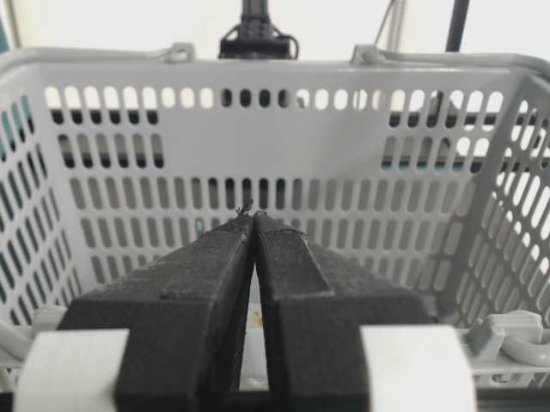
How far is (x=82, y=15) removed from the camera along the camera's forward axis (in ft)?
3.388

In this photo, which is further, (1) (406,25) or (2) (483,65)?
(1) (406,25)

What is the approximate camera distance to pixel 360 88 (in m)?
0.448

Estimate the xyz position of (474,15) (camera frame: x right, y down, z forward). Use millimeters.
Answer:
(385, -343, 1000)

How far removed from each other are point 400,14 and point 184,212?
0.684 metres

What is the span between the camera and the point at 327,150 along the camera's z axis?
19.83 inches

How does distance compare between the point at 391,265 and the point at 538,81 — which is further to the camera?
the point at 391,265

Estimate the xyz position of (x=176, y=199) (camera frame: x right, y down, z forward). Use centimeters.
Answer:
(-8.6, -0.3, 53.5)

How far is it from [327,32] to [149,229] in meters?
0.633

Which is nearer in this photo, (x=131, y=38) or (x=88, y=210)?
(x=88, y=210)

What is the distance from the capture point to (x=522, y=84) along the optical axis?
1.428 ft

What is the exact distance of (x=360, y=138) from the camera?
1.630 feet

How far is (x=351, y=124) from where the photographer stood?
488 mm

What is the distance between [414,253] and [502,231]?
0.101m

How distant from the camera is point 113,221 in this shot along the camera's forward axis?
534mm

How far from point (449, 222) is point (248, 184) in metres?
0.202

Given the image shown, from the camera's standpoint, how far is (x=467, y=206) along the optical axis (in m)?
0.533

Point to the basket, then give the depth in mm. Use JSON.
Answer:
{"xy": [344, 171], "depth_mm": 518}
